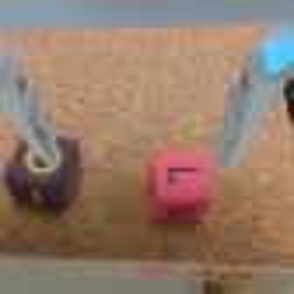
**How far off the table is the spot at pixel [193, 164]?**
3.6 cm

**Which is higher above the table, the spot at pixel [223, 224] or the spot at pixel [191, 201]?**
the spot at pixel [191, 201]

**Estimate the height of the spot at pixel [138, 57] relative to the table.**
0.0 cm

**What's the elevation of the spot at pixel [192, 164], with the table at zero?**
3.6 cm

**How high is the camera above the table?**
23.3 cm

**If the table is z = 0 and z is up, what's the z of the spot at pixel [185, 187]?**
3.6 cm

